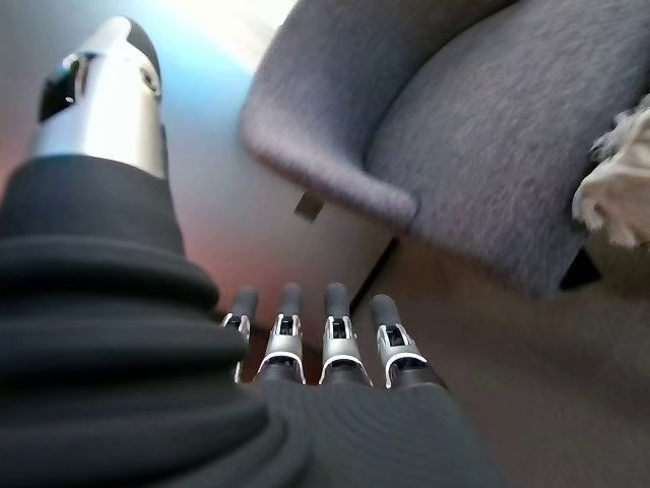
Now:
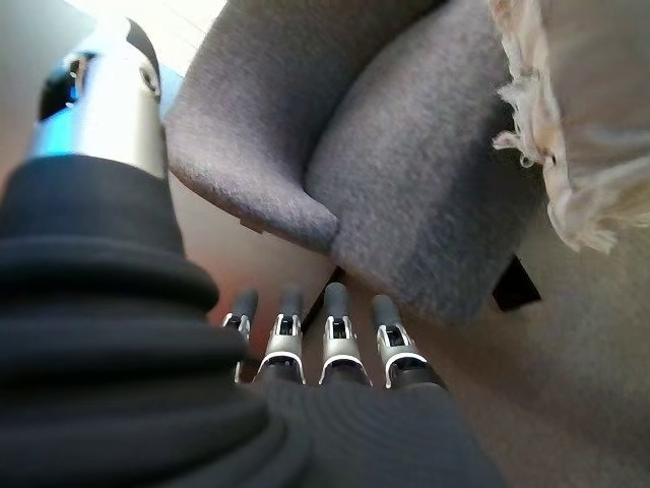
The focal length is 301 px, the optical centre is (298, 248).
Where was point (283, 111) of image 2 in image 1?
[346, 104]
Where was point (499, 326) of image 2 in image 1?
[559, 307]
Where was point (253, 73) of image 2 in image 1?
[320, 68]
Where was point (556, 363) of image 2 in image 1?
[618, 338]
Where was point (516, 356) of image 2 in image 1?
[578, 333]
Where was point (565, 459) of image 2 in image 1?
[628, 421]
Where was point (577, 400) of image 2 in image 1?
[639, 369]
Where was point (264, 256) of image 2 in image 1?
[312, 244]
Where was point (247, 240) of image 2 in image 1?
[297, 228]
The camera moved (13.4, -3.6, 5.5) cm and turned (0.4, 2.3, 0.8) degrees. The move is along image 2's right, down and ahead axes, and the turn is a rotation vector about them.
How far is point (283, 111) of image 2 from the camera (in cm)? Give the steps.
Same point in image 1: (346, 104)
Lens distortion: small
Without the rotation = (346, 104) rotated by (-0.4, -2.3, -0.8) degrees = (332, 107)
Shift in x = 332 - 283 = 49 px
Pixels from centre = 332 - 298 = 34 px
Depth = (focal length * move right - pixels from centre * move ahead) / shift = (301 * 13.4 - 34 * 5.5) / 49 = (4033.4 - 187) / 49 = 3846.4 / 49 = 78.5 cm
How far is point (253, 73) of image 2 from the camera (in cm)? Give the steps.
Same point in image 1: (320, 68)
Lens distortion: small
Without the rotation = (320, 68) rotated by (-0.4, -2.3, -0.8) degrees = (305, 71)
Shift in x = 305 - 253 = 52 px
Pixels from centre = 305 - 298 = 7 px
Depth = (focal length * move right - pixels from centre * move ahead) / shift = (301 * 13.4 - 7 * 5.5) / 52 = (4033.4 - 38.5) / 52 = 3994.9 / 52 = 76.8 cm
